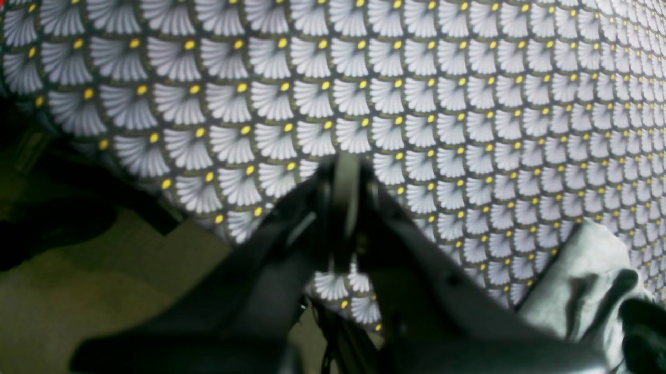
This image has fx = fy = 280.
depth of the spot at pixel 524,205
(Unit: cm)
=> 25.8
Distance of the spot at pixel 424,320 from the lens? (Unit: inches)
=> 2.5
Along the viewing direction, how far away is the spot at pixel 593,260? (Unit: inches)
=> 9.9
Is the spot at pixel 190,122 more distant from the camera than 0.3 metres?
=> No
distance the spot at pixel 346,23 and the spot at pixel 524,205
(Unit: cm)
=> 21.9
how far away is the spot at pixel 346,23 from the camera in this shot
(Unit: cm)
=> 19.4
